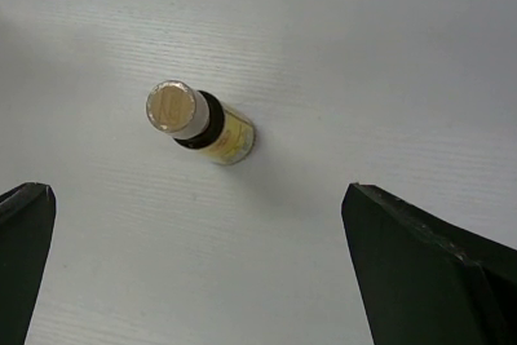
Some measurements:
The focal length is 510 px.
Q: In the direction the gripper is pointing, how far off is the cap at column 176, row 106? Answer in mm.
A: 97
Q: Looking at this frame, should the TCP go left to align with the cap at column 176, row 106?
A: Yes.
